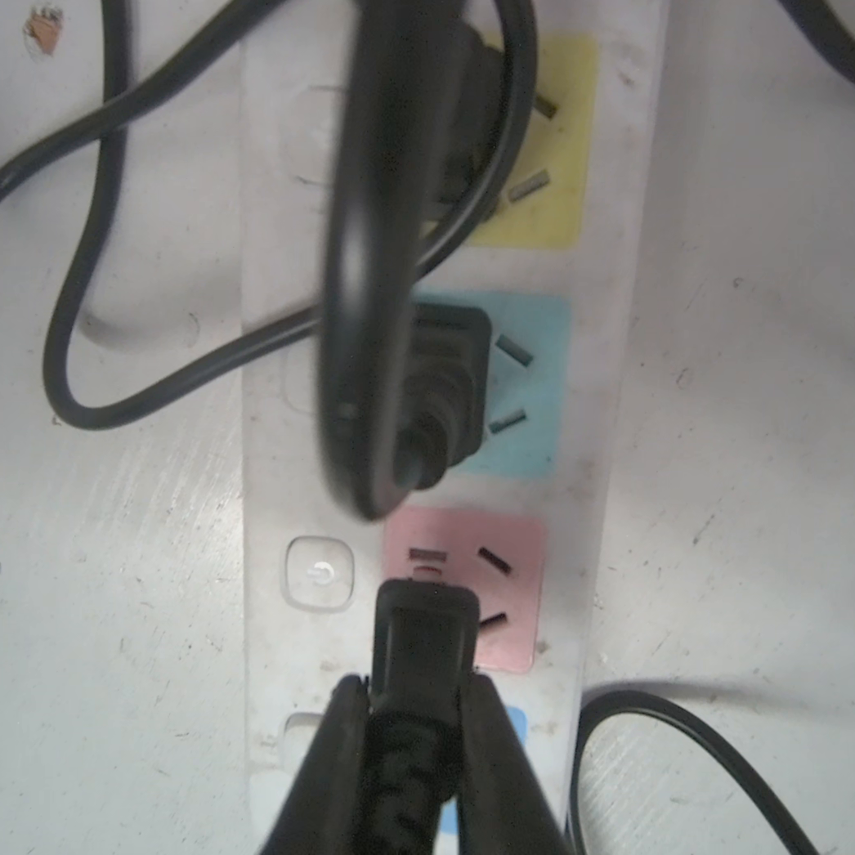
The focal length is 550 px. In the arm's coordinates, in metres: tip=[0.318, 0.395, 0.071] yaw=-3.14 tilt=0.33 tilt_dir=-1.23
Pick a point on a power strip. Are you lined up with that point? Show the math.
Power strip: at (281, 485)
Spot straight below the gripper: (398, 698)
Error right in the image ≈ -0.028 m
Error up in the image ≈ 0.024 m
Image right, in the arm's axes = (cos(yaw), sin(yaw)) = (cos(-3.14), sin(-3.14)) = (-1.000, -0.002)
Image up, in the arm's axes = (-sin(yaw), cos(yaw)) = (0.002, -1.000)
Move = error right × image right + error up × image up = -0.028 × (-1.000, -0.002) + 0.024 × (0.002, -1.000) = (0.028, -0.024) m
Goal = tip + move = (0.318, 0.395) + (0.028, -0.024) = (0.346, 0.371) m
Length of the move = √(0.028² + (-0.024)²) = 0.037 m
Lined up (within 0.02 m)? 0.037 ≥ 0.02, so no
